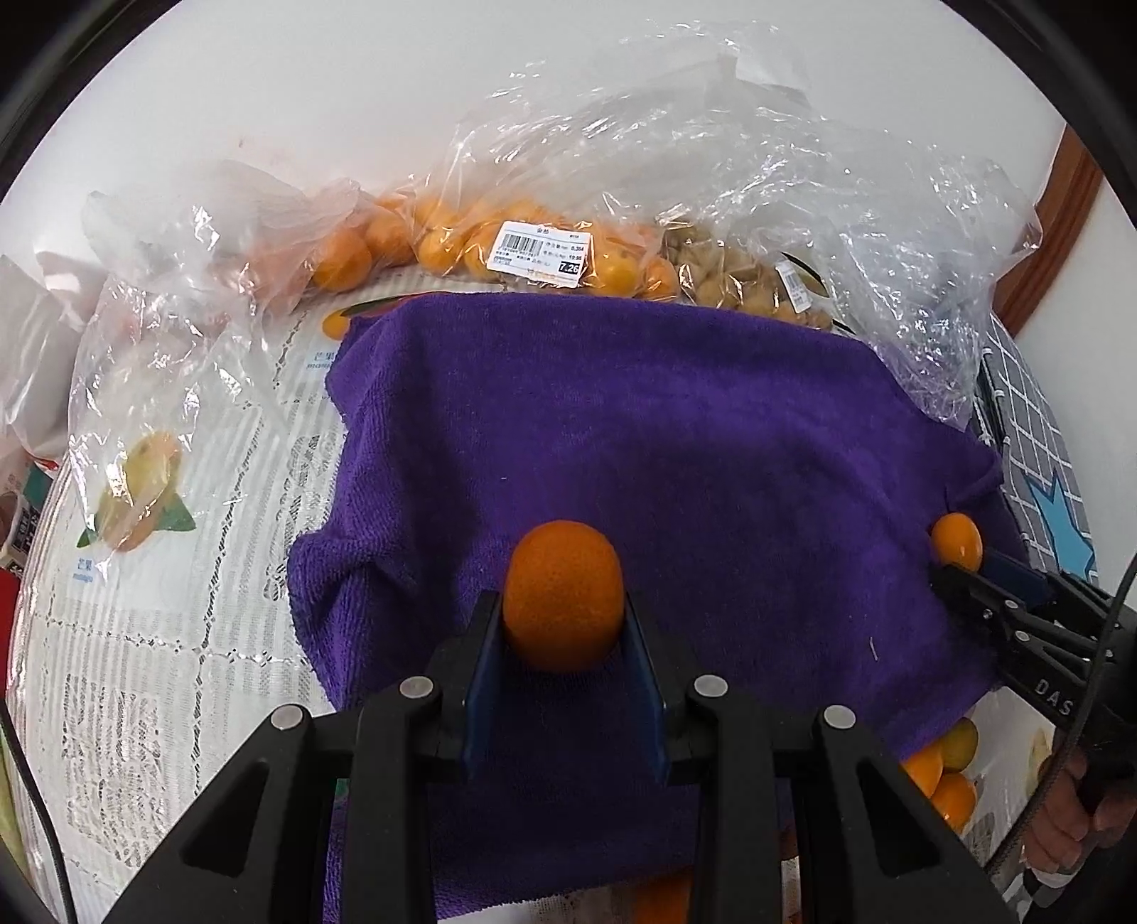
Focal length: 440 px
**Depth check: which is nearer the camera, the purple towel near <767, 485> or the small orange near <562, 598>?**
the small orange

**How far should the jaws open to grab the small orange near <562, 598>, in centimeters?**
3.0 cm

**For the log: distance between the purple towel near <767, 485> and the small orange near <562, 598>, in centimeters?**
12.3 cm

